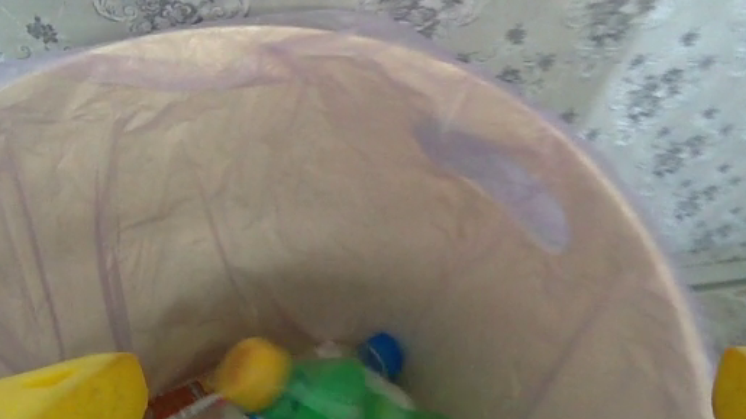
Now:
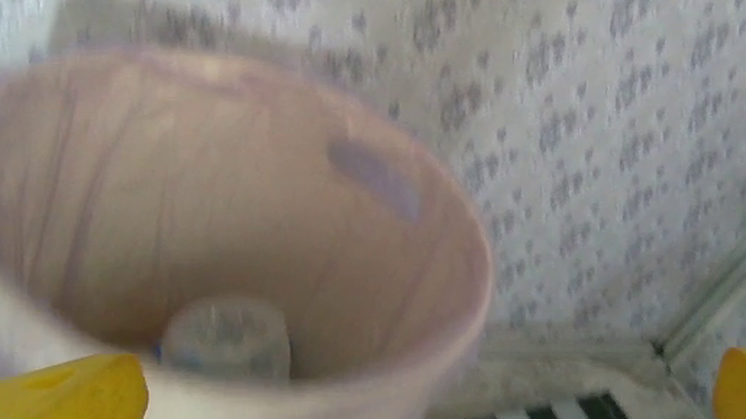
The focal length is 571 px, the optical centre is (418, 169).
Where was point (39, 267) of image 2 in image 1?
[72, 341]
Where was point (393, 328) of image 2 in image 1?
[535, 401]
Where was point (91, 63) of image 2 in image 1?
[11, 103]
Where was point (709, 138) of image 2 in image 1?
out of view
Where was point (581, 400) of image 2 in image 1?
out of view
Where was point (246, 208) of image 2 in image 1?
[320, 214]
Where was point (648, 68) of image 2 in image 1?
out of view
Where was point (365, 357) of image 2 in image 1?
[501, 411]
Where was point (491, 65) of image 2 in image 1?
out of view
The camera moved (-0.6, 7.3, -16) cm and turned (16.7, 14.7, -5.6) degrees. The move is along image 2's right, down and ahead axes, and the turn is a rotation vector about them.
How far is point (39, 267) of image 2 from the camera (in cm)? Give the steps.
Match in image 1: (72, 341)
Lens distortion: small
With the camera's turn undone = (72, 341) rotated by (-16.7, -14.7, 5.6) degrees = (-294, 563)
Parallax in x = -294 - 39 = -333 px
Pixels from centre = -294 - 418 = -712 px
Depth = (focal length * move right - pixels from centre * move ahead) / parallax = (571 * (-0.6) - (-712) * (-16)) / (-333) = (-342.6 - 11392) / (-333) = -11734.6 / (-333) = 35.2 cm
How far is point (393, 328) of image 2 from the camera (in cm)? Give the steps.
Match in image 1: (535, 401)
Lens distortion: small
With the camera's turn undone = (535, 401) rotated by (-16.7, -14.7, 5.6) degrees = (358, 628)
Parallax in y = 628 - 328 = 300 px
Pixels from centre = 628 - 169 = 459 px
Depth = (focal length * move down - pixels from centre * move ahead) / parallax = (571 * 7.3 - 459 * (-16)) / 300 = (4168.3 - (-7344)) / 300 = 11512.3 / 300 = 38.4 cm
